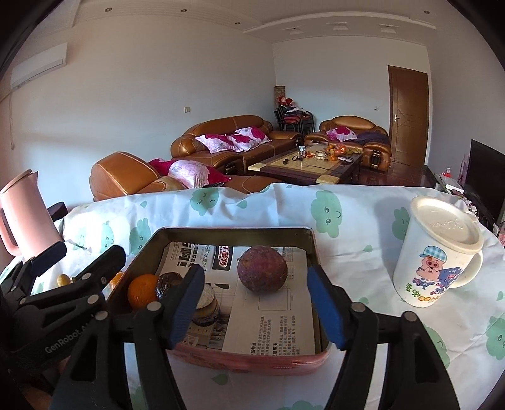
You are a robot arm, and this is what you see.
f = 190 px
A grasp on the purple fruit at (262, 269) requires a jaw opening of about 5 cm.
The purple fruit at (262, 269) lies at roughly 17 cm from the camera.
